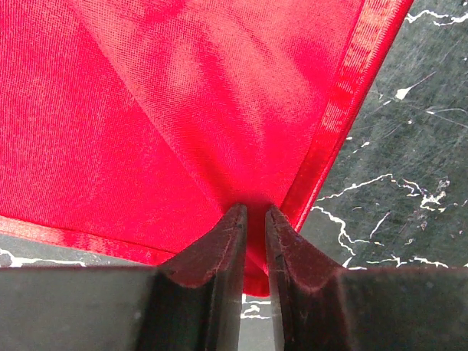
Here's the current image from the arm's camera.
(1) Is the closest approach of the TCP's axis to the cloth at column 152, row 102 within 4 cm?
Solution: No
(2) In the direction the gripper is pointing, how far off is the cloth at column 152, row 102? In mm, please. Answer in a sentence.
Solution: The forward distance from the fingertips along the tool axis to the cloth at column 152, row 102 is 12 mm.
